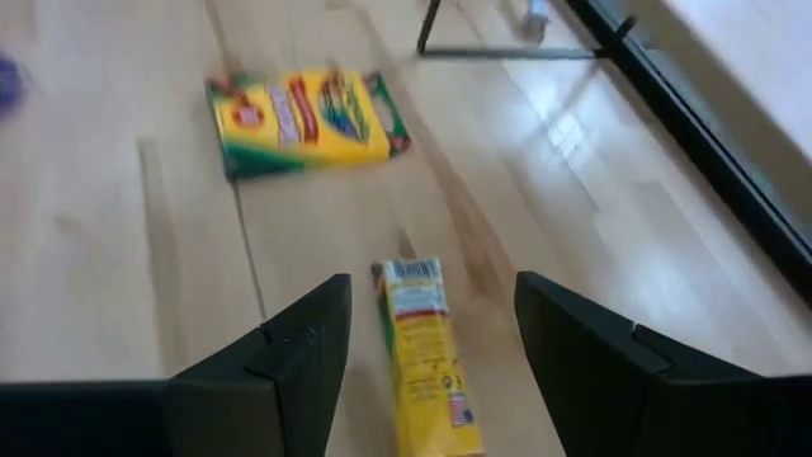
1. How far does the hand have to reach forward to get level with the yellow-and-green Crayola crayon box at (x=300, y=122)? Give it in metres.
Approx. 0.159 m.
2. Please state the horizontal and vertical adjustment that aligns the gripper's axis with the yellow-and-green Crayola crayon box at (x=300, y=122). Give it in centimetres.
7.4 cm left and 2.6 cm up.
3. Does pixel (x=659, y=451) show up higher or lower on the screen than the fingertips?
Lower.
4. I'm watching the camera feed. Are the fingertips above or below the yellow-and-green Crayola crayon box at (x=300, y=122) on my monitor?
Below.
